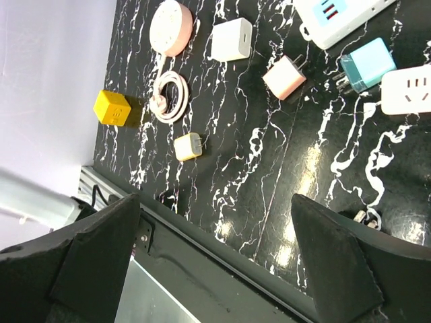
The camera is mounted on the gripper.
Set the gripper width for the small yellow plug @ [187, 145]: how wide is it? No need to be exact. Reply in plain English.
To grasp the small yellow plug @ [187, 145], the gripper must open about 5 cm.
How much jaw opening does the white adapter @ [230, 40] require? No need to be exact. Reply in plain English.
From the image, the width of the white adapter @ [230, 40] is estimated at 6 cm.
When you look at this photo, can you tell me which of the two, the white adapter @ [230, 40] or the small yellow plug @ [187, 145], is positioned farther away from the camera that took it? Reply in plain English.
Between the small yellow plug @ [187, 145] and the white adapter @ [230, 40], the one that lies farther from the camera is the small yellow plug.
